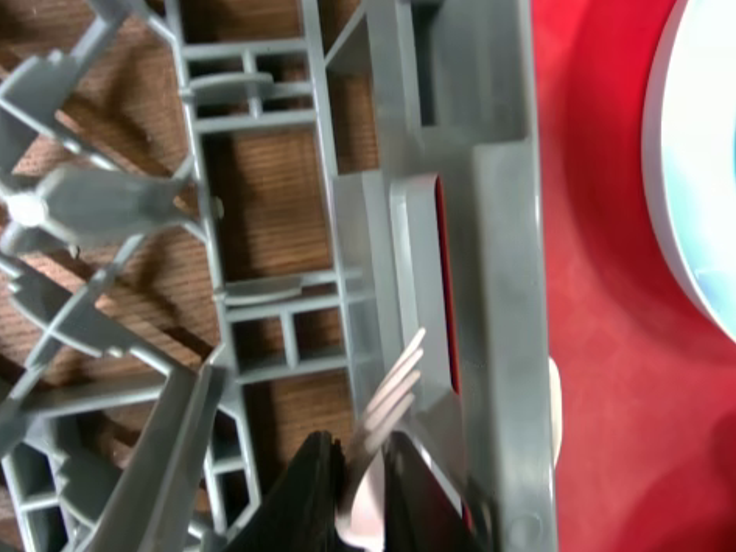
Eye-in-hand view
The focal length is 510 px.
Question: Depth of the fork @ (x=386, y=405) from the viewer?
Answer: Relative to the camera, the fork @ (x=386, y=405) sits at a depth of 9.9 cm.

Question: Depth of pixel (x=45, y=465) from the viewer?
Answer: Relative to the camera, pixel (x=45, y=465) sits at a depth of 14.3 cm.

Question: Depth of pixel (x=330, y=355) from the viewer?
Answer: Relative to the camera, pixel (x=330, y=355) sits at a depth of 15.3 cm.

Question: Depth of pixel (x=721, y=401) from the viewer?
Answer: Relative to the camera, pixel (x=721, y=401) sits at a depth of 20.2 cm.

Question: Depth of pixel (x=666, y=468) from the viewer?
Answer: Relative to the camera, pixel (x=666, y=468) sits at a depth of 20.1 cm.

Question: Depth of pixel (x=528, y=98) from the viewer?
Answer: Relative to the camera, pixel (x=528, y=98) sits at a depth of 6.3 cm.

